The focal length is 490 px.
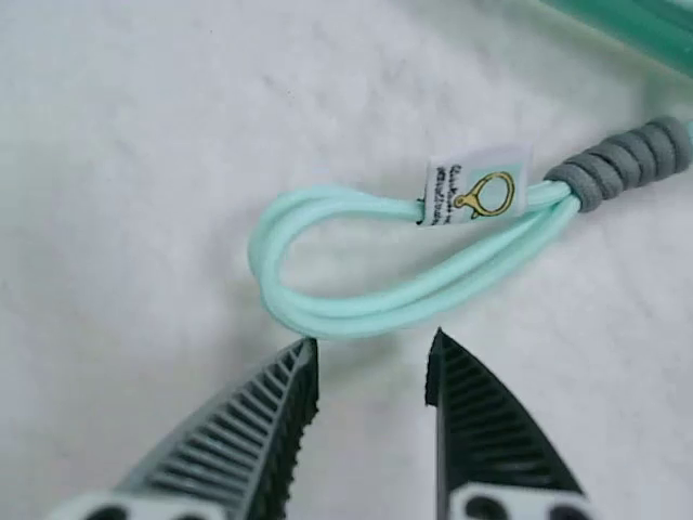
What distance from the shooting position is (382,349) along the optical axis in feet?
0.480

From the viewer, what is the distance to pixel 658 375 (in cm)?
13.8

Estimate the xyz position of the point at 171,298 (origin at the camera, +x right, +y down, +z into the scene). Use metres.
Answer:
(-0.057, 0.012, 0.159)

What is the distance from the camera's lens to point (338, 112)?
161 mm

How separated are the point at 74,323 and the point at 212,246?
2.00 inches

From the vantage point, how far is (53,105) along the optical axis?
0.558 ft

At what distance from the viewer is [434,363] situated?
0.114 metres

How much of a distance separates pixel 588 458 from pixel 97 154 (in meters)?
0.178

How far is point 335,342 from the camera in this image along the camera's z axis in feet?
0.491

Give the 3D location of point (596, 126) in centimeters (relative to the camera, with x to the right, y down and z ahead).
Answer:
(7.6, -4.2, 15.0)

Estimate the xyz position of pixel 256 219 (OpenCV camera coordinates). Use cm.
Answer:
(-3.0, -1.4, 15.9)

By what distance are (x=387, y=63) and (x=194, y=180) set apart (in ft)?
0.244

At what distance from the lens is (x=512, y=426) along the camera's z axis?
0.091 metres

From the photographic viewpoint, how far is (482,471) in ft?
0.266

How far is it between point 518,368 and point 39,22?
202mm

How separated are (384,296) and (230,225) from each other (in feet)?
0.187

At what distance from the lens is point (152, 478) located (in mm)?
81
